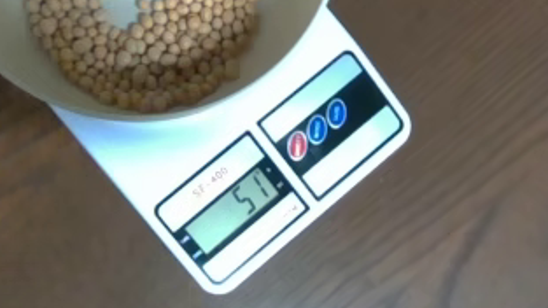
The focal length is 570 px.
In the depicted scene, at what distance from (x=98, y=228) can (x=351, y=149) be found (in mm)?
148

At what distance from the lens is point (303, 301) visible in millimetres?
321

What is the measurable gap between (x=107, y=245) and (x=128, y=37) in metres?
0.113

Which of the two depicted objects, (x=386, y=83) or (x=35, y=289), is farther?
(x=386, y=83)

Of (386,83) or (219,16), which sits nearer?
(219,16)

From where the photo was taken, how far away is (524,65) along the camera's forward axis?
36.6 cm

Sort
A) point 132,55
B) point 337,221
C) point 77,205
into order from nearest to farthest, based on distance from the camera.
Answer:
1. point 132,55
2. point 77,205
3. point 337,221

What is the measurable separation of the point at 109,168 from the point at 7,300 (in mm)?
92

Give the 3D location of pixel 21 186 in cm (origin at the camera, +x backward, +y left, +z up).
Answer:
(-30.6, 14.0, -1.8)

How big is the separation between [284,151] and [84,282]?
132 mm

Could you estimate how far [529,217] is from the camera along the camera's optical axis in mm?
352

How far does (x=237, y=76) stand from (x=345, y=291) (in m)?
0.138

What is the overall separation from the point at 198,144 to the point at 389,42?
0.134 m

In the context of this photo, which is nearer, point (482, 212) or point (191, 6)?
point (191, 6)

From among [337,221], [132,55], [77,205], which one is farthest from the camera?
[337,221]

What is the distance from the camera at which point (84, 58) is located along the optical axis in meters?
0.278

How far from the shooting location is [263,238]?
30.9 cm

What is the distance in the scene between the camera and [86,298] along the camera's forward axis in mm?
302

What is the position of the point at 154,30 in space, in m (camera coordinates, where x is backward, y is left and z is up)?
(-0.286, 0.060, 0.061)

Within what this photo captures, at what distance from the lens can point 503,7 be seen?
0.370 metres

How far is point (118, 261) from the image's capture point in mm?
308

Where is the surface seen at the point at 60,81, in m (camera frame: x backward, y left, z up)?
(-0.267, 0.102, 0.034)

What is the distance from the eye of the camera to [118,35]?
0.285 m
